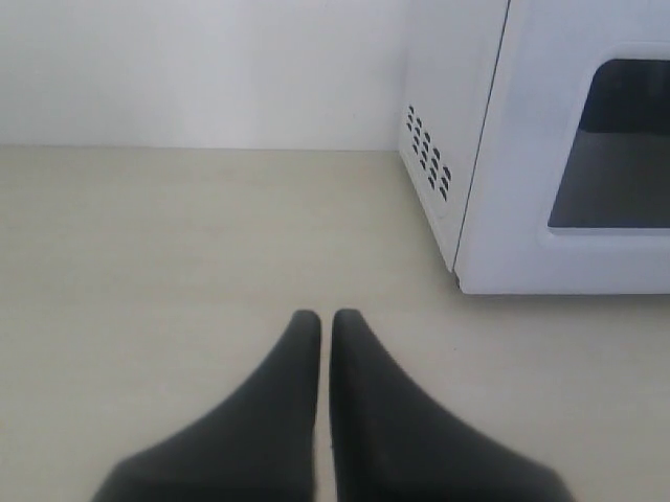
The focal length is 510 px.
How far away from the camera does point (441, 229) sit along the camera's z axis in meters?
0.44

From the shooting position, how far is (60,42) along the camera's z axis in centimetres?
56.9

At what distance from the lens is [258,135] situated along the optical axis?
645mm

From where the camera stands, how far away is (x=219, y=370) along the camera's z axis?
1.179 feet

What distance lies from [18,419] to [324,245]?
27.2cm

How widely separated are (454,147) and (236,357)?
230 millimetres

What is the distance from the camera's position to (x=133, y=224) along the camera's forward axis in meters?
0.52

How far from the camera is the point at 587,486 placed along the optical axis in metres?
0.29

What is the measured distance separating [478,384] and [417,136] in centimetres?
26.9

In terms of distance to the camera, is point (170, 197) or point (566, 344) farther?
point (170, 197)

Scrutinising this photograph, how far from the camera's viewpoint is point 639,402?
0.34 meters

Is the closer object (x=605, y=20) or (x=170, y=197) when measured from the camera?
(x=605, y=20)

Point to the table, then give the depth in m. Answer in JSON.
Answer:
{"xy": [158, 241], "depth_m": 0.493}

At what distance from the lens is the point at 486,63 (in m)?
0.35

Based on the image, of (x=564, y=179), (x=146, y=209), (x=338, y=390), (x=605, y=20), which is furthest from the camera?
(x=146, y=209)

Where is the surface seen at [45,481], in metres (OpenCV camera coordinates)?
(-0.160, 0.142, 0.290)

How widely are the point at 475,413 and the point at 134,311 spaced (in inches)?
10.45

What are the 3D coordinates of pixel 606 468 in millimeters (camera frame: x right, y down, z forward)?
(156, 137, 296)
